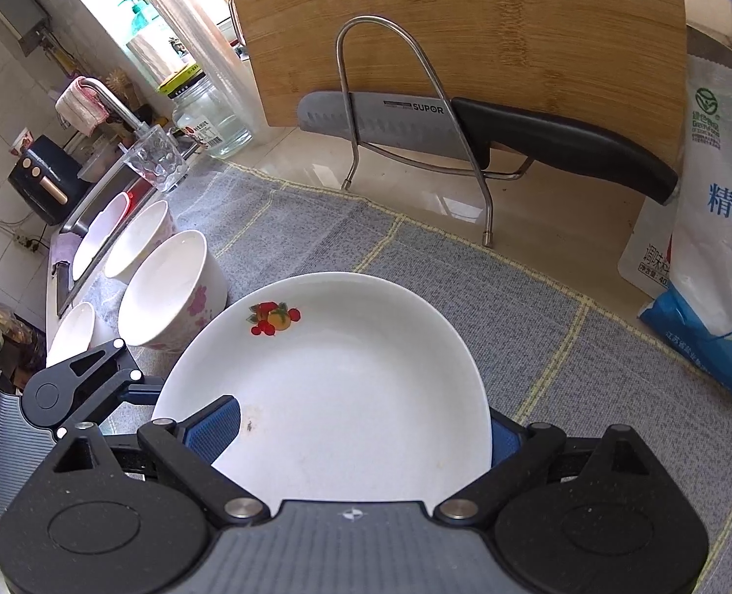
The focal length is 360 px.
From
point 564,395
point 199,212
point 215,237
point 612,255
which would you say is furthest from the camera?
point 199,212

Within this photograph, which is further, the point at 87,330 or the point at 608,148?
the point at 87,330

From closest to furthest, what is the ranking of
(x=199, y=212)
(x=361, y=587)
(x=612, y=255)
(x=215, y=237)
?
(x=361, y=587) < (x=612, y=255) < (x=215, y=237) < (x=199, y=212)

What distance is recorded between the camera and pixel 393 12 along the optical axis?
0.588ft

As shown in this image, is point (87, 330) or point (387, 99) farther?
point (87, 330)

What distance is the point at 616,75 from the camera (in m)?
0.123

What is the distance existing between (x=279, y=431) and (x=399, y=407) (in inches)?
2.36

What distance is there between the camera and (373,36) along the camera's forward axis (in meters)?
0.199

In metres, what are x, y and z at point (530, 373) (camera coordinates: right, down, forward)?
(0.088, 0.040, 0.177)

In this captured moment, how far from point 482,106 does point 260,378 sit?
189 millimetres

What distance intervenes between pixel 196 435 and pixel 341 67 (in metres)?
0.231

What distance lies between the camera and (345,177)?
1.084ft

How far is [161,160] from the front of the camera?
0.469m

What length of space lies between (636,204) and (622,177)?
92mm

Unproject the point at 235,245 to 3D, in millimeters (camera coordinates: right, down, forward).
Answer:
(-129, -52, 345)

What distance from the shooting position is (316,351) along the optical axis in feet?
0.565

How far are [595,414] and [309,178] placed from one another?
32.0cm

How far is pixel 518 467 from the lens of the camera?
6.7cm

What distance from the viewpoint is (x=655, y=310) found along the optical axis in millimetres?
151

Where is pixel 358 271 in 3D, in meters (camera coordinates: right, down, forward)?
(-0.006, -0.018, 0.262)

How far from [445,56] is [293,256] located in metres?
0.194

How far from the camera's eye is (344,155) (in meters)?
0.355

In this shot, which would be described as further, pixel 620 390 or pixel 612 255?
pixel 612 255
